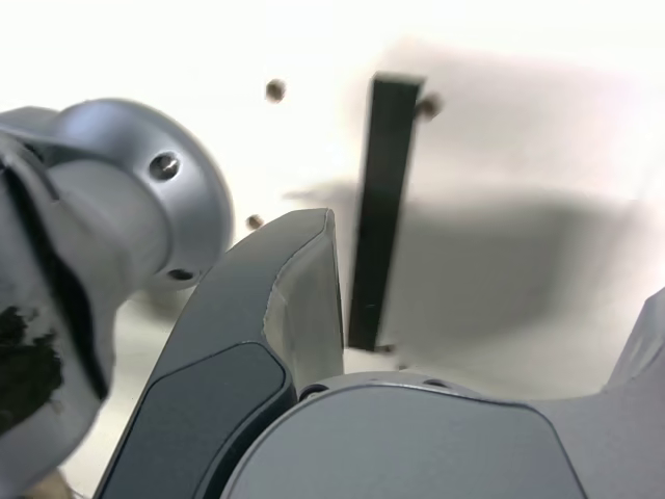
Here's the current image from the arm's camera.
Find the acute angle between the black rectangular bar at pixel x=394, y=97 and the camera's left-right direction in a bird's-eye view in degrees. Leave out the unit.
86

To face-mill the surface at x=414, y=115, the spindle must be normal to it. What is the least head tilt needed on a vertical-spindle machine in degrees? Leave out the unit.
0

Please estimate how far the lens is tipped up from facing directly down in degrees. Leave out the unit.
34

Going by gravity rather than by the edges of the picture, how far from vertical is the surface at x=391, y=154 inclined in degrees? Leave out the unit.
90

